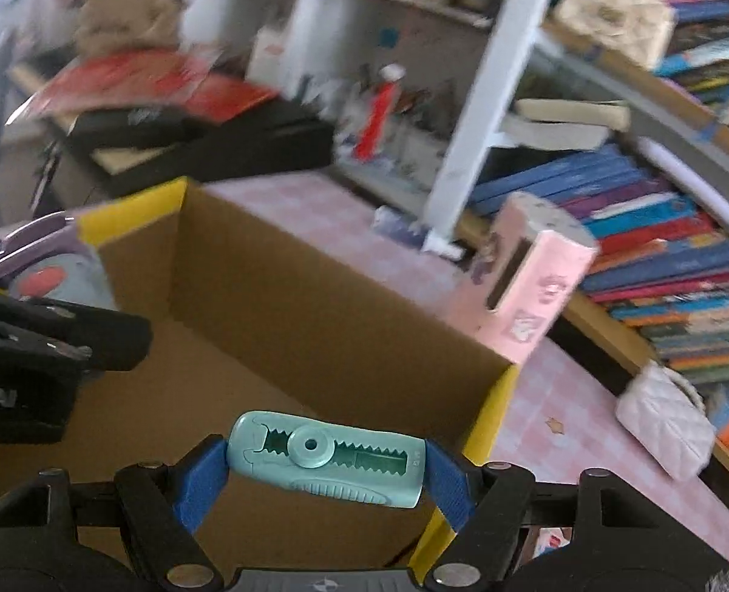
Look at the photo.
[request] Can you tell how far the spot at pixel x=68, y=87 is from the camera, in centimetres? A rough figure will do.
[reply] 63
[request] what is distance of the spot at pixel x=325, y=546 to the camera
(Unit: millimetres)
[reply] 233
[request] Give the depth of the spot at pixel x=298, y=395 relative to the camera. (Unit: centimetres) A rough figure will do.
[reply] 31
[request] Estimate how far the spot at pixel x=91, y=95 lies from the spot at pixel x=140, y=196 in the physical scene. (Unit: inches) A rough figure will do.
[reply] 22
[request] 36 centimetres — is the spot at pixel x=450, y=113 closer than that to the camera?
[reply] no
